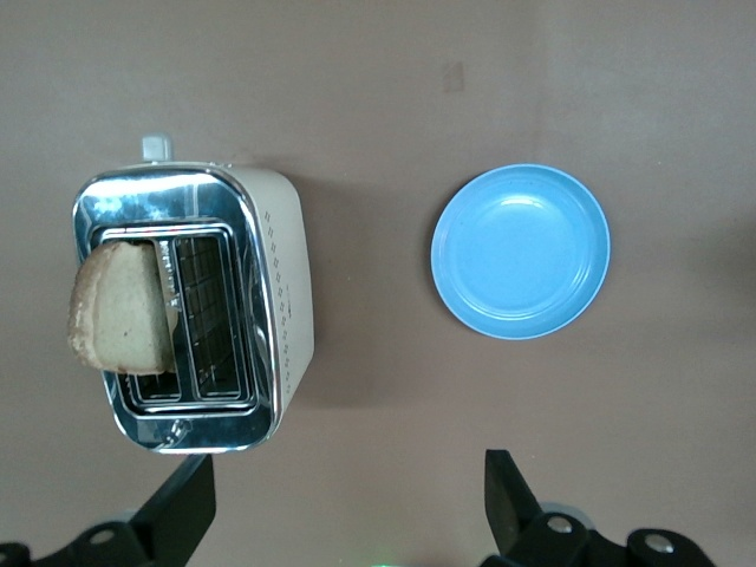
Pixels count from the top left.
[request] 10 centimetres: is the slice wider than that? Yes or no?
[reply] no
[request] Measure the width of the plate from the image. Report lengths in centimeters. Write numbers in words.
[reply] twenty centimetres
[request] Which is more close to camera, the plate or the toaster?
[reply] the toaster
